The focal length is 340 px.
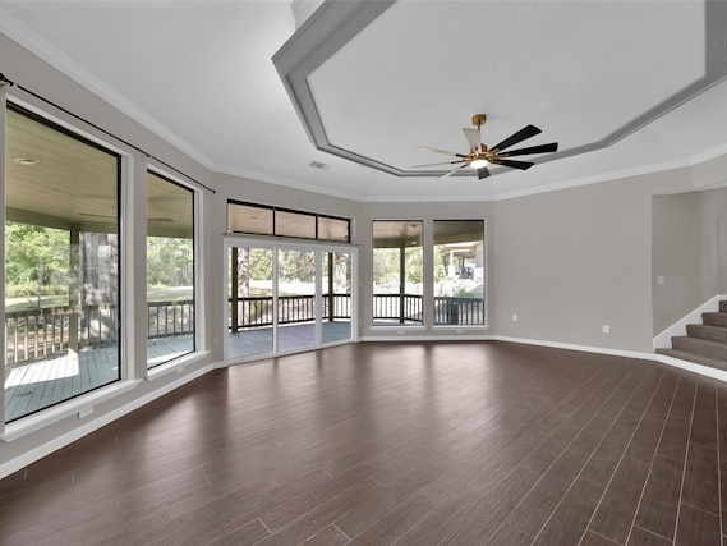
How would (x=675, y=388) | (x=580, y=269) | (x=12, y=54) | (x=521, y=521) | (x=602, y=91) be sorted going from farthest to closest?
1. (x=580, y=269)
2. (x=675, y=388)
3. (x=602, y=91)
4. (x=12, y=54)
5. (x=521, y=521)

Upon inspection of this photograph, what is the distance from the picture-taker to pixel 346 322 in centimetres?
703

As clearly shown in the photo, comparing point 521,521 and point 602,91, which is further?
point 602,91

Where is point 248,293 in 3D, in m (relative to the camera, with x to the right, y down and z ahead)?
(-1.90, 0.34, 5.66)

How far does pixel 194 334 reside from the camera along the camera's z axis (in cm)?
481

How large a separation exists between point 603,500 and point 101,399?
3960 millimetres

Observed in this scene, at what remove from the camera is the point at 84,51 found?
276 cm

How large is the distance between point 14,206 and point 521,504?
4.05m

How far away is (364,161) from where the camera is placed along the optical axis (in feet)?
17.5

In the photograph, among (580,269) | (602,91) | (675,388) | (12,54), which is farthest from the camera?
(580,269)

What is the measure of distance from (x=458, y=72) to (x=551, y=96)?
3.73ft

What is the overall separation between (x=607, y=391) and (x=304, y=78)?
4629 millimetres

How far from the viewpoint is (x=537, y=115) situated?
146 inches

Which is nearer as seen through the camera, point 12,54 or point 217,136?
point 12,54

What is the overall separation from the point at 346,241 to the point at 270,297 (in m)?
2.01

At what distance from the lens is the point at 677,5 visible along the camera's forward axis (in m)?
2.14

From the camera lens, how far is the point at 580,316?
228 inches

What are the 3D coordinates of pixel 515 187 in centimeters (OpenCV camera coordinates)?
(298, -167, 642)

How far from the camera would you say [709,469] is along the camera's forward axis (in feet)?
7.26

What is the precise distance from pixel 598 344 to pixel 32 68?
7.66m

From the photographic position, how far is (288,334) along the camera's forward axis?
6.25 m

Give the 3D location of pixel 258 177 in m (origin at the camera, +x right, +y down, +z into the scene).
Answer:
(-1.71, -1.57, 5.58)

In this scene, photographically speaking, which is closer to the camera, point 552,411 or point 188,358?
point 552,411
